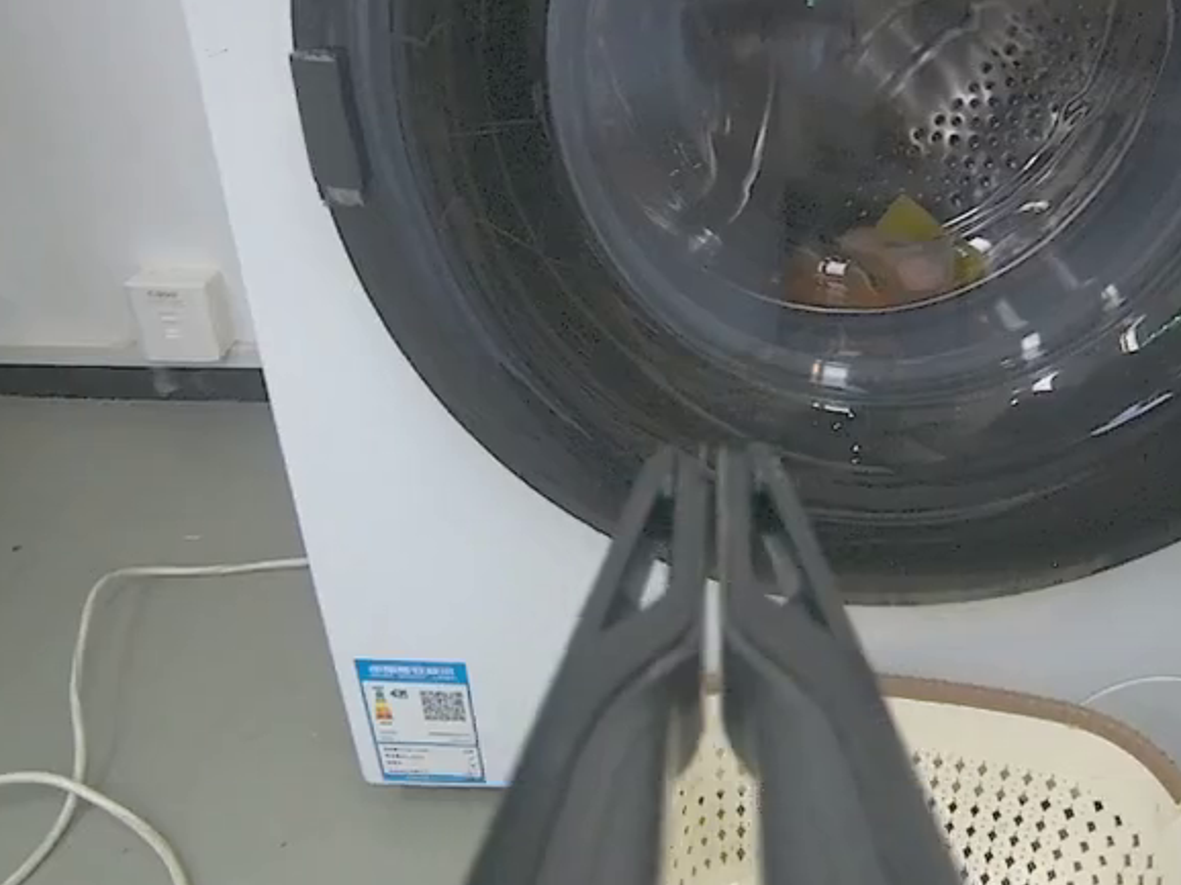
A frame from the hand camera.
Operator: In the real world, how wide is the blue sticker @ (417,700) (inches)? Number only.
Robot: 2.7
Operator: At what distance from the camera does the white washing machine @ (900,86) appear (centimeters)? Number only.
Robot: 46.8
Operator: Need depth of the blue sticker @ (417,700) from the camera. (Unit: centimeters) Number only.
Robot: 62.3
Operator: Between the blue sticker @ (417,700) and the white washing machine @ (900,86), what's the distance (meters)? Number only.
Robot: 0.458
